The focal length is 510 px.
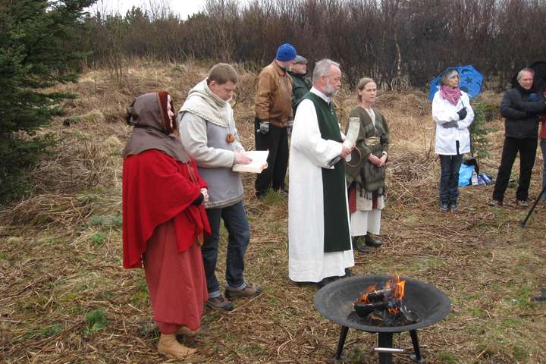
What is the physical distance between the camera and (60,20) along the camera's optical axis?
6656 mm

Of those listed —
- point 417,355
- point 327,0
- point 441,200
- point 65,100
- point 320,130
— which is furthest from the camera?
point 327,0

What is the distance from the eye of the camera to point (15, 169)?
267 inches

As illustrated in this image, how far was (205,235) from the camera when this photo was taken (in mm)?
3775

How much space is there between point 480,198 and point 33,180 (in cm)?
621

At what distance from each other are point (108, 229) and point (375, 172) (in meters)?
3.12

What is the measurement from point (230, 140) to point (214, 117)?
0.23 meters

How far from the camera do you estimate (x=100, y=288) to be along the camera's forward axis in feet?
15.0

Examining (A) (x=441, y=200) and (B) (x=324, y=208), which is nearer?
(B) (x=324, y=208)

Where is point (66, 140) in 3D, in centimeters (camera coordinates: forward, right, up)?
(854, -344, 69)

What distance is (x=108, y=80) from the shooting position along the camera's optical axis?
13344 millimetres

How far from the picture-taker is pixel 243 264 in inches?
171

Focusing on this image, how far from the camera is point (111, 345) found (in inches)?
145

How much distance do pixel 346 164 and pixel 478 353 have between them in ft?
7.28

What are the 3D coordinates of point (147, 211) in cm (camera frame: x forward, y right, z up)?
(318, -78, -18)

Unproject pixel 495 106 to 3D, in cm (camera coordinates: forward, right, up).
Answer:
(1260, 547, 185)

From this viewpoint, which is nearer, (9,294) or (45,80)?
(9,294)

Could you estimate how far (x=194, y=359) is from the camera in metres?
3.50

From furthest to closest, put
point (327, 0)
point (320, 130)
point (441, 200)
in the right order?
point (327, 0)
point (441, 200)
point (320, 130)

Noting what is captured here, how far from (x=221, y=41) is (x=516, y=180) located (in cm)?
1057

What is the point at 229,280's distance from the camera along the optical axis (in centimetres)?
443

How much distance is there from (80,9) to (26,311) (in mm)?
4318

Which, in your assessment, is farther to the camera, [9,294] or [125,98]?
[125,98]
